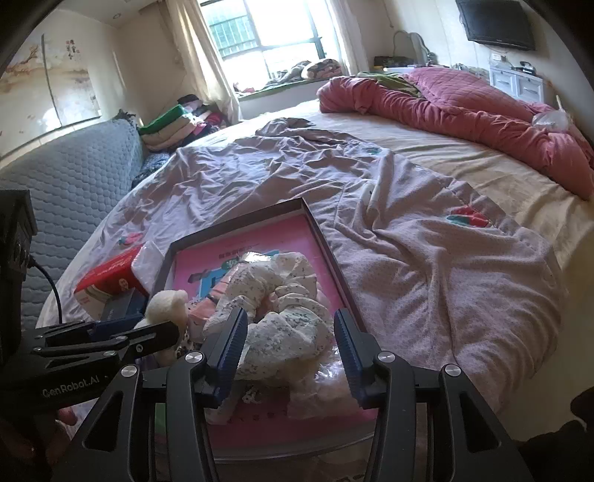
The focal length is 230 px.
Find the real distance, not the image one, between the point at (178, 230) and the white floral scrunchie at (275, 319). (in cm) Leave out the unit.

40.9

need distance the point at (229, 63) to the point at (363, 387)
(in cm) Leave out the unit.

378.4

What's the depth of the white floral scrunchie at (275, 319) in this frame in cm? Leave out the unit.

12.9

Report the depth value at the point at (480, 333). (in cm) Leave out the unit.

14.7

